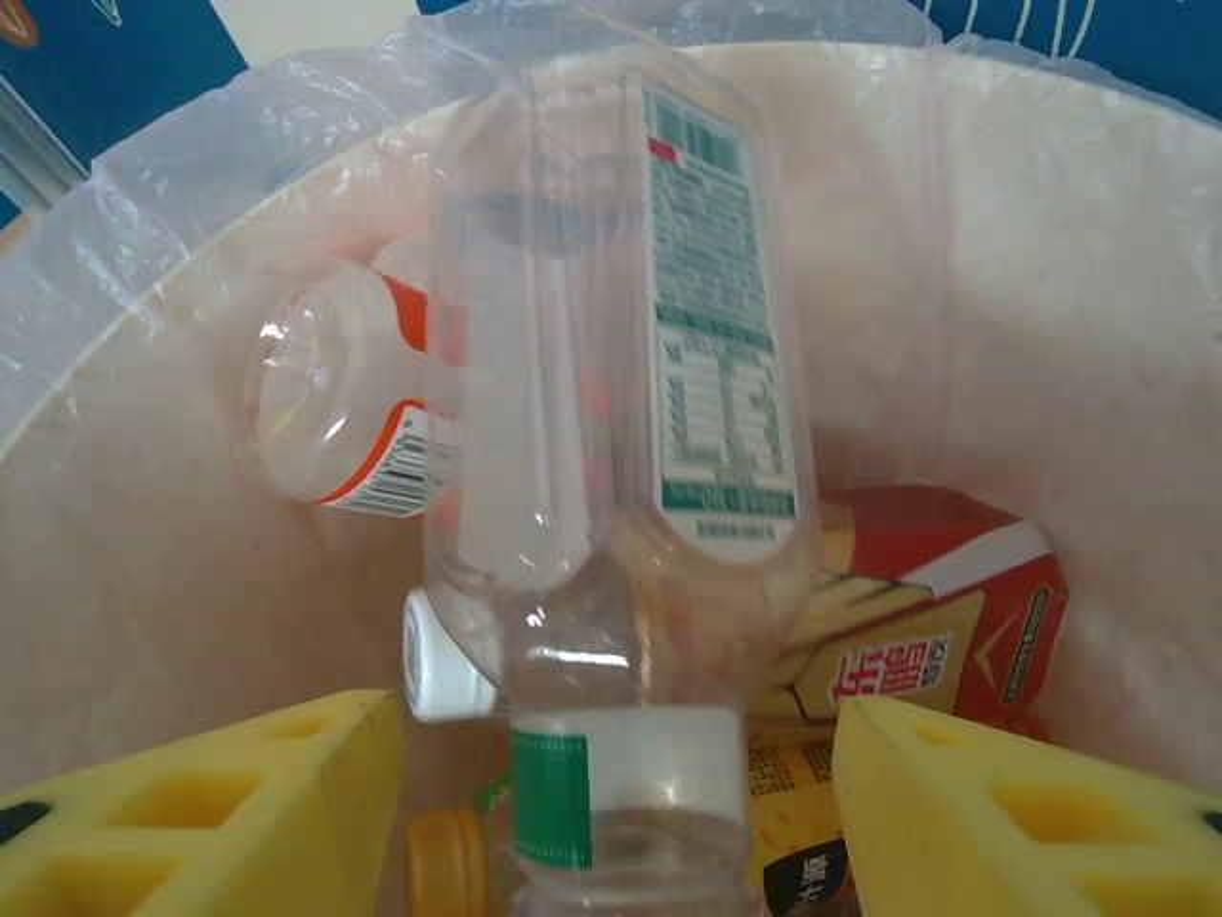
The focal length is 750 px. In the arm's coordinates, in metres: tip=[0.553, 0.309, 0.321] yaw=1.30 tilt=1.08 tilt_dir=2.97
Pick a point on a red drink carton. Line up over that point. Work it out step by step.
Red drink carton: at (938, 593)
Where the gripper would land: (638, 759)
Gap right in the picture ≈ 0.066 m
Gap up in the picture ≈ 0.055 m
Picture right, in the arm's axes = (cos(yaw), sin(yaw)) = (cos(1.30), sin(1.30)) = (0.267, 0.964)
Picture up, in the arm's axes = (-sin(yaw), cos(yaw)) = (-0.964, 0.267)
Move = gap right · picture right + gap up · picture up = 0.066 · (0.267, 0.964) + 0.055 · (-0.964, 0.267) = (-0.035, 0.078) m
Target = tip + move = (0.553, 0.309) + (-0.035, 0.078) = (0.518, 0.387) m
Length of the move = √((-0.035)² + 0.078²) = 0.085 m
Lined up to begin with (within 0.02 m)? 0.085 ≥ 0.02, so no
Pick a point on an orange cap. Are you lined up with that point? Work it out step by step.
Orange cap: at (443, 860)
Where the gripper would land: (638, 759)
Gap right in the picture ≈ -0.059 m
Gap up in the picture ≈ -0.003 m
Picture right, in the arm's axes = (cos(yaw), sin(yaw)) = (cos(1.30), sin(1.30)) = (0.267, 0.964)
Picture up, in the arm's axes = (-sin(yaw), cos(yaw)) = (-0.964, 0.267)
Move = gap right · picture right + gap up · picture up = -0.059 · (0.267, 0.964) + (-0.003) · (-0.964, 0.267) = (-0.013, -0.058) m
Target = tip + move = (0.553, 0.309) + (-0.013, -0.058) = (0.540, 0.251) m
Length of the move = √((-0.013)² + (-0.058)²) = 0.059 m
Lined up (within 0.02 m)? 0.059 ≥ 0.02, so no
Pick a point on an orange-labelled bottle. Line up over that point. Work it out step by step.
Orange-labelled bottle: at (344, 409)
Where the gripper would land: (638, 759)
Gap right in the picture ≈ -0.066 m
Gap up in the picture ≈ 0.077 m
Picture right, in the arm's axes = (cos(yaw), sin(yaw)) = (cos(1.30), sin(1.30)) = (0.267, 0.964)
Picture up, in the arm's axes = (-sin(yaw), cos(yaw)) = (-0.964, 0.267)
Move = gap right · picture right + gap up · picture up = -0.066 · (0.267, 0.964) + 0.077 · (-0.964, 0.267) = (-0.092, -0.043) m
Target = tip + move = (0.553, 0.309) + (-0.092, -0.043) = (0.461, 0.266) m
Length of the move = √((-0.092)² + (-0.043)²) = 0.102 m
Lined up to begin with (within 0.02 m)? 0.102 ≥ 0.02, so no
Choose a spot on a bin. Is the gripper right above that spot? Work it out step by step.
Bin: at (1030, 289)
Where the gripper would land: (638, 759)
Gap right in the picture ≈ 0.092 m
Gap up in the picture ≈ 0.110 m
Picture right, in the arm's axes = (cos(yaw), sin(yaw)) = (cos(1.30), sin(1.30)) = (0.267, 0.964)
Picture up, in the arm's axes = (-sin(yaw), cos(yaw)) = (-0.964, 0.267)
Move = gap right · picture right + gap up · picture up = 0.092 · (0.267, 0.964) + 0.110 · (-0.964, 0.267) = (-0.081, 0.118) m
Target = tip + move = (0.553, 0.309) + (-0.081, 0.118) = (0.472, 0.427) m
Length of the move = √((-0.081)² + 0.118²) = 0.143 m
Lined up (within 0.02 m)? 0.143 ≥ 0.02, so no
